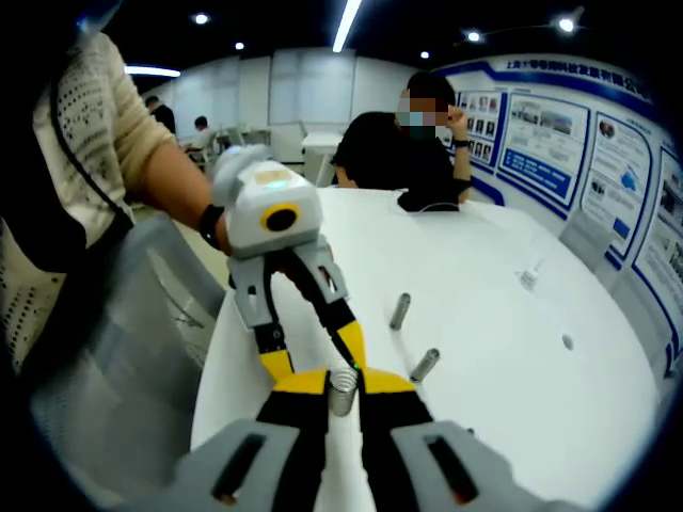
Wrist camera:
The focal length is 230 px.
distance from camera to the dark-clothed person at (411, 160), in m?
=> Around 0.700 m.
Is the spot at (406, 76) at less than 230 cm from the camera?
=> no
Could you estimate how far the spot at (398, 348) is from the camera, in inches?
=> Approximately 10.3 in.
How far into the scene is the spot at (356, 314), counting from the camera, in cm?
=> Roughly 30.3 cm from the viewpoint.
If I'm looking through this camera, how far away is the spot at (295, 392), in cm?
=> It's about 7.7 cm away.
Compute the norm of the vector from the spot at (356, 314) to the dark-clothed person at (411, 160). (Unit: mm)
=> 622 mm
